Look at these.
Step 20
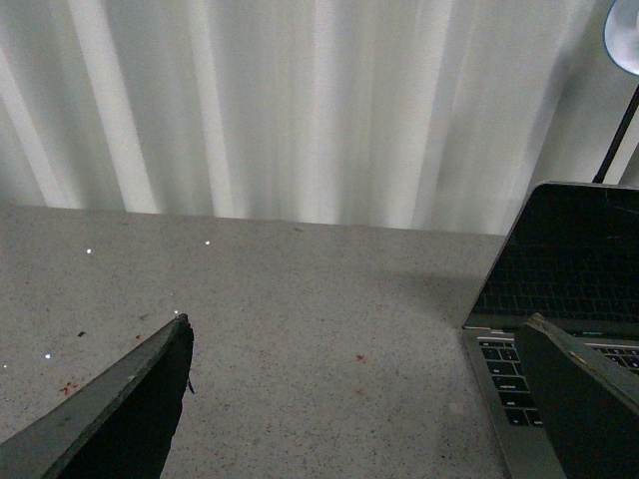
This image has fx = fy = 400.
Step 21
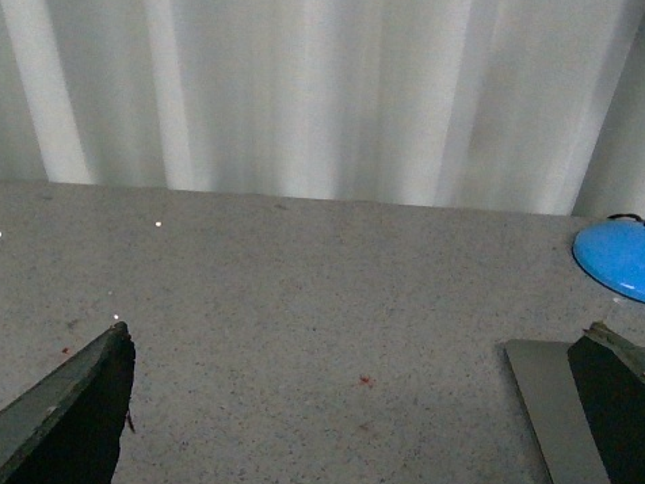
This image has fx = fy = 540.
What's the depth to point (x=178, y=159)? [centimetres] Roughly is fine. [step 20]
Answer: around 65 cm
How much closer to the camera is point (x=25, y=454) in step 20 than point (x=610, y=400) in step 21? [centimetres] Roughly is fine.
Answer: 3 cm
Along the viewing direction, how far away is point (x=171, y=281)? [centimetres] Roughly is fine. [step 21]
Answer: around 51 cm
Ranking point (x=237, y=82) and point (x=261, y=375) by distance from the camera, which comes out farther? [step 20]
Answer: point (x=237, y=82)
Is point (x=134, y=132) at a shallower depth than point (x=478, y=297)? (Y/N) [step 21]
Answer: N
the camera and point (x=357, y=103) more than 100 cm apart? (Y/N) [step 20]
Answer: N
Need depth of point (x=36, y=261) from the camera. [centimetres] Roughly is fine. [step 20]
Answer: around 54 cm
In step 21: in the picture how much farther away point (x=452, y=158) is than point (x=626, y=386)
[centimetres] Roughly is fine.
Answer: around 54 cm
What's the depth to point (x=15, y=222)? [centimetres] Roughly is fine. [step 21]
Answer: around 59 cm
